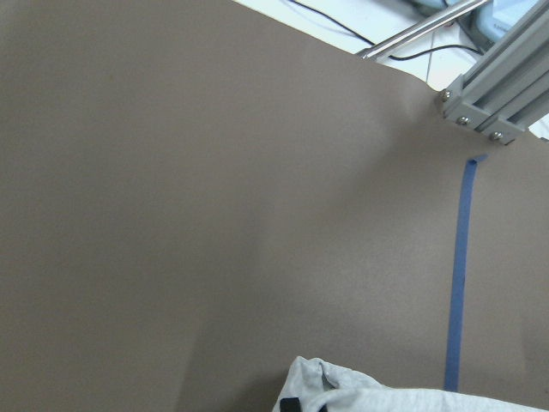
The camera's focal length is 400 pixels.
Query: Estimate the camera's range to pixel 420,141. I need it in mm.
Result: 323 millimetres.
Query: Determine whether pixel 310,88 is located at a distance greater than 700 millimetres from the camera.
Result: No.
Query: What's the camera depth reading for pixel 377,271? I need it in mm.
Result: 263 millimetres.
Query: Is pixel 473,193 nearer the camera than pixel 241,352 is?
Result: No.
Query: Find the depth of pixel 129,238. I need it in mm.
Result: 231 millimetres.
